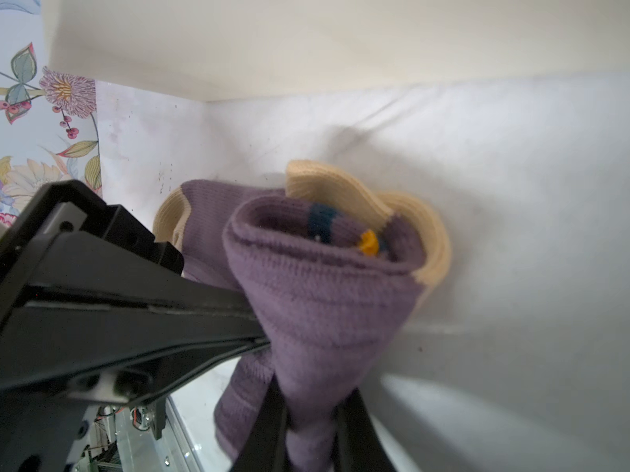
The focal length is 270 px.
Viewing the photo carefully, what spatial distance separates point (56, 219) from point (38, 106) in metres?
0.55

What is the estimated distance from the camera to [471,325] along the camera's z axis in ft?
0.22

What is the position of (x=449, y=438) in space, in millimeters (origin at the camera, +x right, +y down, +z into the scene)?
(37, 53, 77)

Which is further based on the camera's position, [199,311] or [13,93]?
[13,93]

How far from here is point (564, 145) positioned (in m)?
0.05

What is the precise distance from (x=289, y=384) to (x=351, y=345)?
0.02m

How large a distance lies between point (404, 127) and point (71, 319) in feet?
0.35

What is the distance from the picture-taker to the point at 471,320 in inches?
2.67

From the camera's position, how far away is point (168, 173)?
0.698 ft

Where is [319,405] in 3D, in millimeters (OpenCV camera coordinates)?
(1, 41, 70)

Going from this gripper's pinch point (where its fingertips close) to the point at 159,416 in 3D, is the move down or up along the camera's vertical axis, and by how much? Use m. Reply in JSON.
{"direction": "down", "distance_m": 0.144}

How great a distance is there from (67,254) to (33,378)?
0.03 metres

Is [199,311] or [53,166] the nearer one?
[199,311]

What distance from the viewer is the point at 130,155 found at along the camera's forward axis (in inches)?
12.12

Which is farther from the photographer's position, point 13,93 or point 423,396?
point 13,93

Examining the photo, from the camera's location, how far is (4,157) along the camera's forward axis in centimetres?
43.5

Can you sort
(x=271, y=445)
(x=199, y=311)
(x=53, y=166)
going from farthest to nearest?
(x=53, y=166)
(x=199, y=311)
(x=271, y=445)

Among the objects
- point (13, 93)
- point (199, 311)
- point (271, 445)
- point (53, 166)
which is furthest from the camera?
point (53, 166)

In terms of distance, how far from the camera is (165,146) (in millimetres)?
212

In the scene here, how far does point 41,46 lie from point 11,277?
587mm

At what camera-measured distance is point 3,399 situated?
7.1cm

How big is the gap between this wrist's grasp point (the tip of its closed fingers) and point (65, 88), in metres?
0.64

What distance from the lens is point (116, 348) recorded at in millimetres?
76

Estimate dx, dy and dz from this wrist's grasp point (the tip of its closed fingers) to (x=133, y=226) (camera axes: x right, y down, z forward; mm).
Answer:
(-83, -51, 27)

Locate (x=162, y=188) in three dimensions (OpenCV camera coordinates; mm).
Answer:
(-134, -39, 228)

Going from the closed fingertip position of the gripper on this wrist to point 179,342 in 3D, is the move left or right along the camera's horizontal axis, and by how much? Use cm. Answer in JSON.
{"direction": "left", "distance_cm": 3.9}

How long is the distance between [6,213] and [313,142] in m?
0.66
